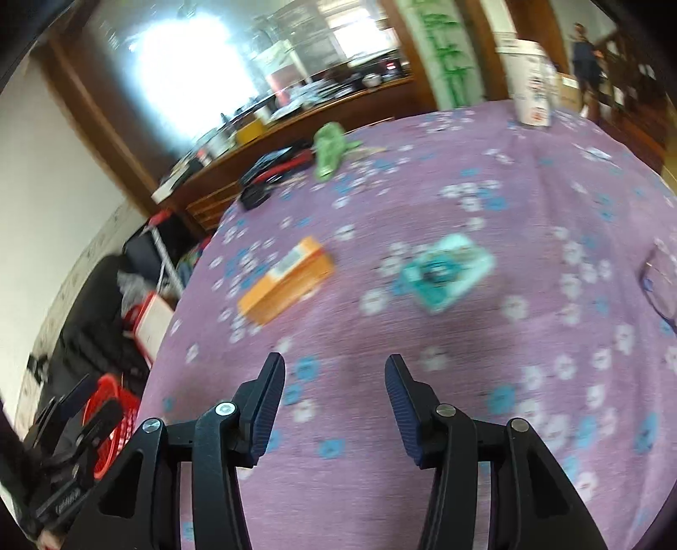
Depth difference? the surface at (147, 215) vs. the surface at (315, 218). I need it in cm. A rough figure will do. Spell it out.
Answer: seventy-nine centimetres
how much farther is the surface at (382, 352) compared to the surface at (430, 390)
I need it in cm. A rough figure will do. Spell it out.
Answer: twelve centimetres
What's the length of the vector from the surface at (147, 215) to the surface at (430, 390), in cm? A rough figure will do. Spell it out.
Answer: one hundred sixty-three centimetres
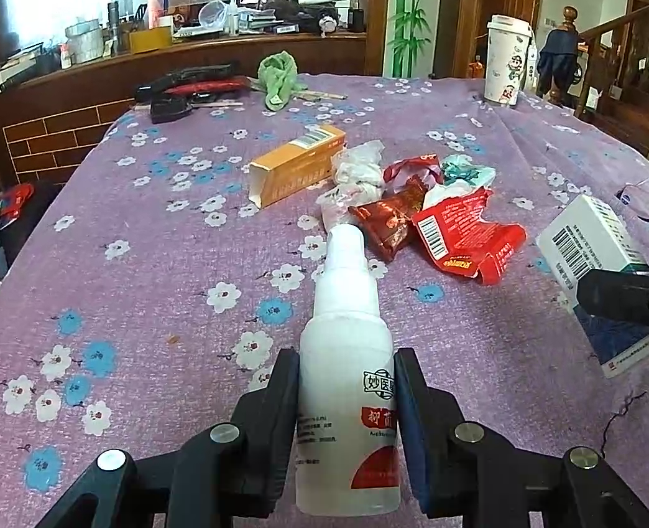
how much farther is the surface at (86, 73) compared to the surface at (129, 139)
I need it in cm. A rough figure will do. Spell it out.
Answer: twenty-eight centimetres
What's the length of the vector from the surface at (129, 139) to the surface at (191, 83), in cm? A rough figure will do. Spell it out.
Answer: eighteen centimetres
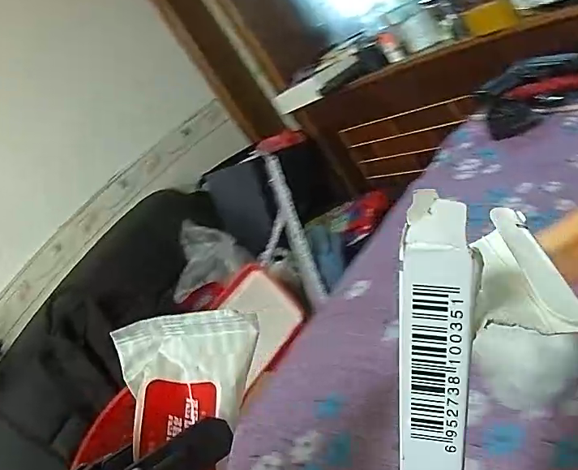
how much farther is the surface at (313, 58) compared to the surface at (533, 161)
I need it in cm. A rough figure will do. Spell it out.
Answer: ninety-five centimetres
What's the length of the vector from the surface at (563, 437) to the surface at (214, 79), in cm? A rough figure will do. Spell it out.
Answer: one hundred fifty-four centimetres
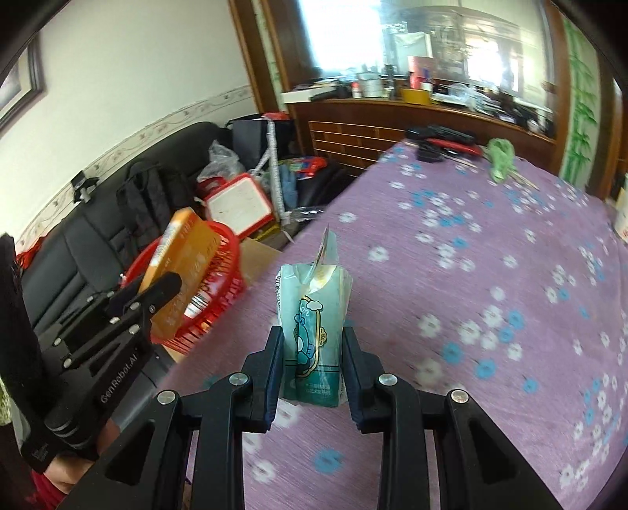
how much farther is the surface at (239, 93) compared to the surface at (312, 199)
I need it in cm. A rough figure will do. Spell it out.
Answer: twenty-eight centimetres
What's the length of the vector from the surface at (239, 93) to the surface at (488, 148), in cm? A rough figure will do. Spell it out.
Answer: one hundred fifty-one centimetres
